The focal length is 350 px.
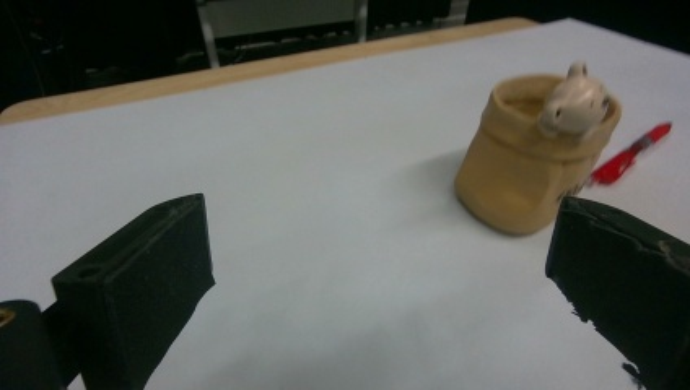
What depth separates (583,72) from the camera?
0.571ft

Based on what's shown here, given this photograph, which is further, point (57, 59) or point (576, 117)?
point (57, 59)

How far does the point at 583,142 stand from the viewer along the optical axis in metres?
0.187

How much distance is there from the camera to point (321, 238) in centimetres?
22.8

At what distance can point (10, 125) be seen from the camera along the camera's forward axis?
32.0 centimetres

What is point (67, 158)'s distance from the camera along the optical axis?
11.26 inches

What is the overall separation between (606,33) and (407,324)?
599mm

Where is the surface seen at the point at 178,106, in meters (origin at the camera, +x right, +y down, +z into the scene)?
(-0.167, -0.089, 0.352)

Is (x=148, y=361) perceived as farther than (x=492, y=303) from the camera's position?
No

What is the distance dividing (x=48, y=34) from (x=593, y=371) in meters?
2.034

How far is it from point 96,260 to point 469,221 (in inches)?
8.65

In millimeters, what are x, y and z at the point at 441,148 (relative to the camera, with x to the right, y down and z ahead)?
(83, -40, 303)

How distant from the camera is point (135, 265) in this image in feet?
0.207

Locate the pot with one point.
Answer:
[528, 153]

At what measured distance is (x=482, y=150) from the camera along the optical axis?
217 millimetres

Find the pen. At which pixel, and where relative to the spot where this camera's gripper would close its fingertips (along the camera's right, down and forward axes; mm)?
(632, 151), offset (227, -43, 175)

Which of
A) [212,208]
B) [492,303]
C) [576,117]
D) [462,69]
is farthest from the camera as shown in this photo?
[462,69]

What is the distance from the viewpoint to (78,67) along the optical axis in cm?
159.4

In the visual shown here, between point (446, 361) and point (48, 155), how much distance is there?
1.102 feet
